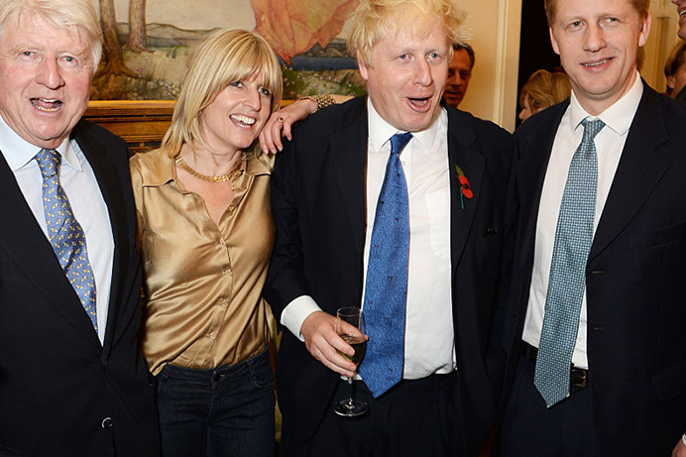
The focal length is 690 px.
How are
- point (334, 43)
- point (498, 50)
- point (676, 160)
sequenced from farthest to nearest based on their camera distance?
point (498, 50) → point (334, 43) → point (676, 160)

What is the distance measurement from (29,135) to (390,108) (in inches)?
37.5

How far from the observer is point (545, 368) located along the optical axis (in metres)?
1.94

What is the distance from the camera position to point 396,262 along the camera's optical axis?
193 centimetres

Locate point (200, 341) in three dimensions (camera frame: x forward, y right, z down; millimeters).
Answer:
(2032, -422, 335)

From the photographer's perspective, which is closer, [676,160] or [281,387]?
[676,160]

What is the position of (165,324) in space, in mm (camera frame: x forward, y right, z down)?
(2031, -528, 285)

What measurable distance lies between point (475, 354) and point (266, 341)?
2.18 feet

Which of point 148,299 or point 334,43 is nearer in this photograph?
point 148,299

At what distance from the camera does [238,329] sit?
2.08 metres

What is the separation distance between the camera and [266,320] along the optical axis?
7.24 feet

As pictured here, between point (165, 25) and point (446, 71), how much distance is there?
1620 mm

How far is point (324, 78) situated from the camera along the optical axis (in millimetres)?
3793

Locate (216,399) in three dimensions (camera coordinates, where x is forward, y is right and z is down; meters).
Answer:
(2.06, -0.38, 0.51)

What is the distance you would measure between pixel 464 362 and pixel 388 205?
49cm

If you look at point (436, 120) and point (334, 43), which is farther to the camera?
point (334, 43)

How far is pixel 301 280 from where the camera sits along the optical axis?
2097 millimetres

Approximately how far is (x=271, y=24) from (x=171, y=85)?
25.8 inches

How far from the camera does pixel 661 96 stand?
1.96m

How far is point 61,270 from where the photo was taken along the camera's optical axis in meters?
1.56

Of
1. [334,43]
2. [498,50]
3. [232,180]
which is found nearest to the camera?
[232,180]

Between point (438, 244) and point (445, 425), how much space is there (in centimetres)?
53

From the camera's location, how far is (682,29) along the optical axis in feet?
10.4
